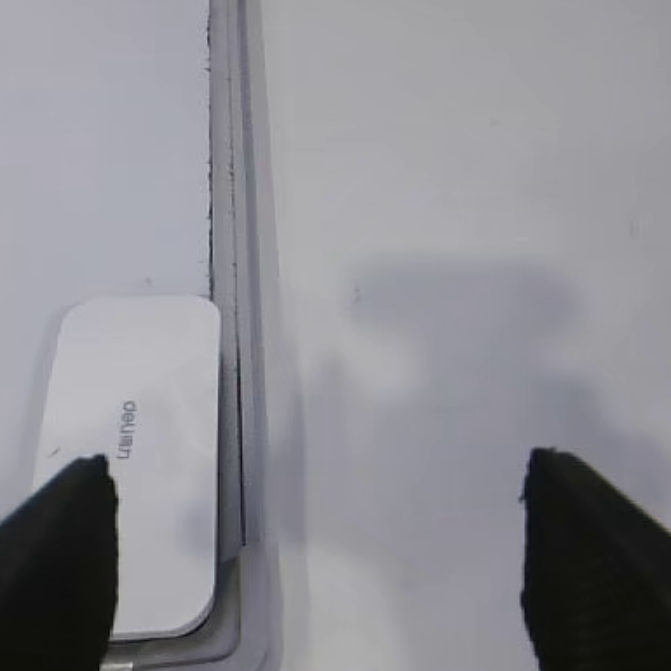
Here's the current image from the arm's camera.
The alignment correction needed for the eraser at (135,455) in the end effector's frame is 5.9 cm to the left and 8.5 cm down.
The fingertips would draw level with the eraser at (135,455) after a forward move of 14.7 cm.
